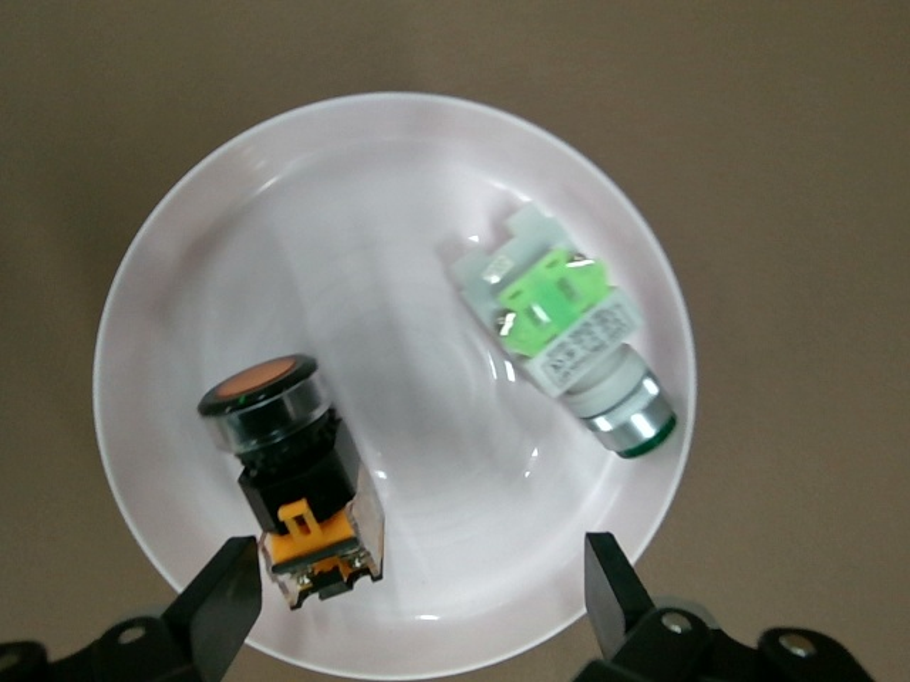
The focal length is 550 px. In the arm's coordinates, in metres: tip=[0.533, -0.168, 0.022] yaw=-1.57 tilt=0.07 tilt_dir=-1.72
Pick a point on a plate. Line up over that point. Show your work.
Plate: pixel (310, 240)
Spot straight below the gripper: (420, 505)
Error right in the image ≈ -0.033 m
Error up in the image ≈ 0.090 m
Image right, in the arm's axes = (cos(yaw), sin(yaw)) = (cos(-1.57), sin(-1.57)) = (0.001, -1.000)
Image up, in the arm's axes = (-sin(yaw), cos(yaw)) = (1.000, 0.001)
Move = error right · image right + error up · image up = -0.033 · (0.001, -1.000) + 0.090 · (1.000, 0.001) = (0.090, 0.033) m
New position = tip + move = (0.533, -0.168) + (0.090, 0.033) = (0.623, -0.135) m
Distance to move = √(0.090² + 0.033²) = 0.096 m
Lined up before the move (within 0.02 m)? 0.096 ≥ 0.02, so no
